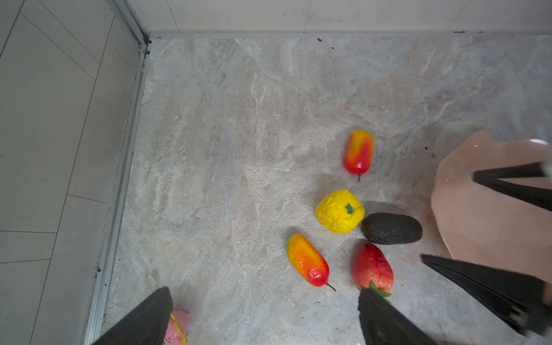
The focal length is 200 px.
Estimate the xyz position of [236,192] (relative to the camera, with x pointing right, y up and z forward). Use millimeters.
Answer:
(-75, -35, 368)

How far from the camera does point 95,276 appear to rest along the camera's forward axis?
374 mm

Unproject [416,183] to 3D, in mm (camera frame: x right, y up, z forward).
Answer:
(258, -20, 380)

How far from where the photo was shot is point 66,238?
317 millimetres

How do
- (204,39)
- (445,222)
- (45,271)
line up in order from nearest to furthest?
(45,271), (445,222), (204,39)

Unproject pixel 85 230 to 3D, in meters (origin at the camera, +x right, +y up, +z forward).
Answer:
(-0.354, -0.100, 0.352)

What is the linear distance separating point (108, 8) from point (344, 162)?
21.53 inches

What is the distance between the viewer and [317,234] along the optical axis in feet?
1.156

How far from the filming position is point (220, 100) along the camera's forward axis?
1.366ft

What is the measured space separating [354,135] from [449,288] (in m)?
0.287

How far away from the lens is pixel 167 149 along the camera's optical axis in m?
0.391

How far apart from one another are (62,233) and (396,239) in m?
0.548

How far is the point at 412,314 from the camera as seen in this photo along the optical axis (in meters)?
0.330

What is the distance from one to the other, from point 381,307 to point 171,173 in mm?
388

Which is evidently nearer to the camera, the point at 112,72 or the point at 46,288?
the point at 46,288

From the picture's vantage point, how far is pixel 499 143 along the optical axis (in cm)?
37.0

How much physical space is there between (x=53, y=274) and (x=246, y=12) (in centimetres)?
58.6

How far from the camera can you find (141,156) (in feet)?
1.285

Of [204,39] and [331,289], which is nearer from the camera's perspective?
[331,289]

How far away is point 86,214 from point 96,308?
0.171m

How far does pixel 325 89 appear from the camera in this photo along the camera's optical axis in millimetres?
423

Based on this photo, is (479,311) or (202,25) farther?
(202,25)

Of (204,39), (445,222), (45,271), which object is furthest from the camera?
(204,39)
